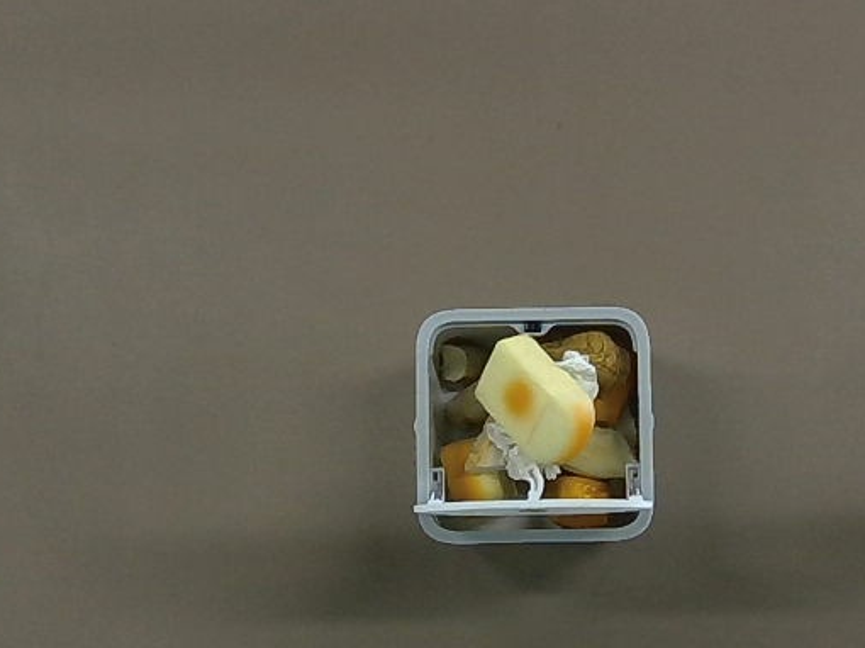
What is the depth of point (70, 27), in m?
0.887
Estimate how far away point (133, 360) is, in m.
0.861
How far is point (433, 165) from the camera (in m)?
0.878
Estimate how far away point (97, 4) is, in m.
0.886
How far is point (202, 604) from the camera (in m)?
0.842
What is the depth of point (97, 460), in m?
0.849
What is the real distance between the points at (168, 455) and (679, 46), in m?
0.490
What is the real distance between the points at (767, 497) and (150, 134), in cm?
53.6
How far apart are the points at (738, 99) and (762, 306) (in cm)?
16.0
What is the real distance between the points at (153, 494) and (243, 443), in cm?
7.5
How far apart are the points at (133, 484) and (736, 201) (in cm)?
49.3
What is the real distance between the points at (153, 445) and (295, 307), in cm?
14.4
